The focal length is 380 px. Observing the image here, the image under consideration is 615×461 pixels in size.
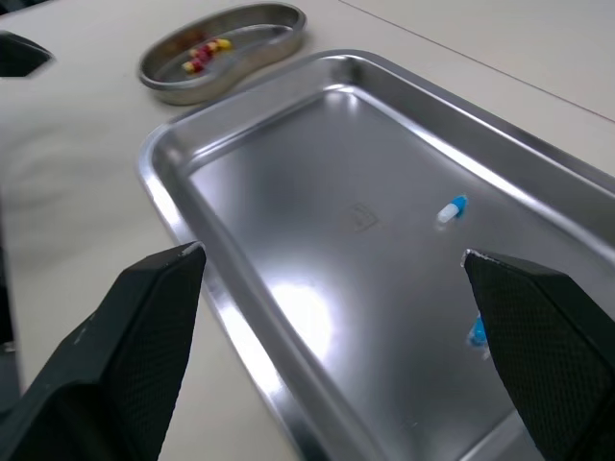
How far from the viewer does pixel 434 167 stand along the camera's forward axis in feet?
0.827

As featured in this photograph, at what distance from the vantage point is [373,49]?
35.5 centimetres

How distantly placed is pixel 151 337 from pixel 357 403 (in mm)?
125

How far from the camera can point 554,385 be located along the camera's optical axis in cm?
6.6

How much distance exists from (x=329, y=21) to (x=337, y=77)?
0.430ft

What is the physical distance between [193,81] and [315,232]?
189 mm

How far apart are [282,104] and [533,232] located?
20.8 centimetres

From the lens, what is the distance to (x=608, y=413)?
0.056 metres

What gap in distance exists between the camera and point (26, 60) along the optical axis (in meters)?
0.257

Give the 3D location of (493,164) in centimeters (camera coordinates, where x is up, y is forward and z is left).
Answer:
(4.5, 24.3, -12.2)

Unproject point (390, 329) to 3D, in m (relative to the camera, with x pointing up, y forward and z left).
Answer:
(-0.048, 0.186, -0.042)

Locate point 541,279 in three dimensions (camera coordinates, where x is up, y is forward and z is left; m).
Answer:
(-0.009, 0.073, -0.047)

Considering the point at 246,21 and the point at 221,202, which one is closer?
the point at 221,202

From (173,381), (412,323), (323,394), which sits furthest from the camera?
(412,323)

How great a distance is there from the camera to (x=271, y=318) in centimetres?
18.8

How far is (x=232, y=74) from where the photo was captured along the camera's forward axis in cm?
32.9

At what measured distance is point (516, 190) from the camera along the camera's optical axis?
0.230 m

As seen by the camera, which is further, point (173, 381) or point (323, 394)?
point (323, 394)

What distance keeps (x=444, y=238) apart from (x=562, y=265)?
2.41 inches

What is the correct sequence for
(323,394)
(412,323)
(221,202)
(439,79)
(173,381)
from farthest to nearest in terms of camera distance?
(439,79), (221,202), (412,323), (323,394), (173,381)

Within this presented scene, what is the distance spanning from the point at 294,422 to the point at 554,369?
104 millimetres

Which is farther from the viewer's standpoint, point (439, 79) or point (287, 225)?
point (439, 79)

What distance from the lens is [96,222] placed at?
26.0 centimetres
